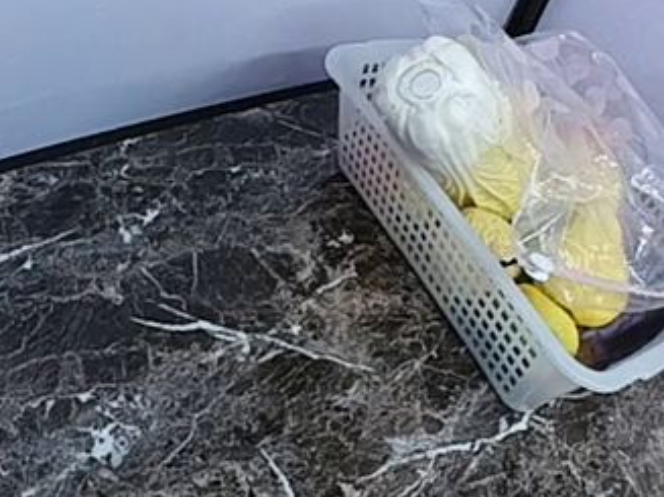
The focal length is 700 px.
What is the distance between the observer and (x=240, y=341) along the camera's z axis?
18.37 inches

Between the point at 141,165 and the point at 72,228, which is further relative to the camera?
the point at 141,165

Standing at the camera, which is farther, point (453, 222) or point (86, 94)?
point (86, 94)

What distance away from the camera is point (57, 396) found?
39.3cm

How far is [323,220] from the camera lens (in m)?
0.573

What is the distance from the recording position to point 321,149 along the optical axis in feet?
2.087

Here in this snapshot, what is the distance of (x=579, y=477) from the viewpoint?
1.567 ft

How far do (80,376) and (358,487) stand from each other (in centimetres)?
18.8

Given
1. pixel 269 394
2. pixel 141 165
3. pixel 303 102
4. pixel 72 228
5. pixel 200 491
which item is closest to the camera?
pixel 200 491

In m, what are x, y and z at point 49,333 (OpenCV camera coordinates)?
(-0.181, 0.056, 0.420)

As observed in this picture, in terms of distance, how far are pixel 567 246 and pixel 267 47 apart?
35.2 centimetres

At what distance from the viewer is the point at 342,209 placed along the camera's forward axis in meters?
0.590

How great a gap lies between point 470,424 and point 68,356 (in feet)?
0.917

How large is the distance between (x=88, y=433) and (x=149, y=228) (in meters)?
0.176

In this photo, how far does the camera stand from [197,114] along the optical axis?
646mm

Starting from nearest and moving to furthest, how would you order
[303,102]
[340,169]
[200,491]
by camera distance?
[200,491], [340,169], [303,102]

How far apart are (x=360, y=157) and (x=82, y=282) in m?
0.245

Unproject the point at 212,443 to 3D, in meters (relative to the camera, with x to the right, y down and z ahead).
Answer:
(-0.071, 0.119, 0.408)

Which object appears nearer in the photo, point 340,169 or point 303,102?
point 340,169

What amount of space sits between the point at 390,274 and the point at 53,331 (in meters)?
0.264

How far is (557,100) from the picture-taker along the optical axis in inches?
21.65

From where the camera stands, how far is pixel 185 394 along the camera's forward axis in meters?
0.424

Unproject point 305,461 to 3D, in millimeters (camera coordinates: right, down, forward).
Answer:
(-14, 132, 421)
